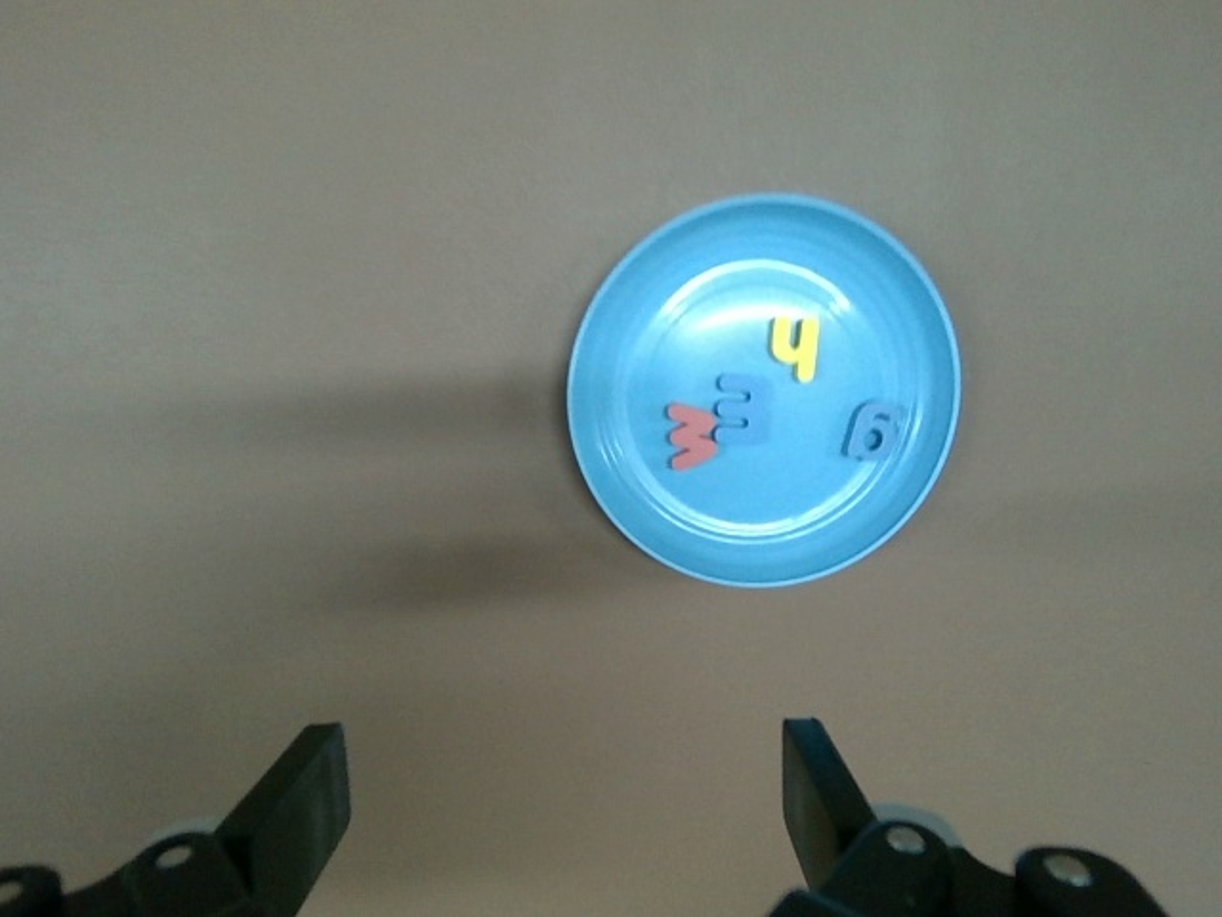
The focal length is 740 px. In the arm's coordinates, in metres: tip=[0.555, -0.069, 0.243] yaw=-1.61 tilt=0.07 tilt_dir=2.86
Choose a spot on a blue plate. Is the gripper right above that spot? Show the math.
Blue plate: at (766, 383)
Spot straight below the gripper: (597, 499)
Error right in the picture ≈ 0.091 m
Error up in the picture ≈ 0.057 m
Picture right, in the arm's axes = (cos(yaw), sin(yaw)) = (cos(-1.61), sin(-1.61)) = (-0.039, -0.999)
Picture up, in the arm's axes = (-sin(yaw), cos(yaw)) = (0.999, -0.039)
Move = error right · picture right + error up · picture up = 0.091 · (-0.039, -0.999) + 0.057 · (0.999, -0.039) = (0.053, -0.093) m
New position = tip + move = (0.555, -0.069) + (0.053, -0.093) = (0.608, -0.162) m
Length of the move = √(0.053² + (-0.093)²) = 0.107 m
Lined up (within 0.02 m)? 0.107 ≥ 0.02, so no
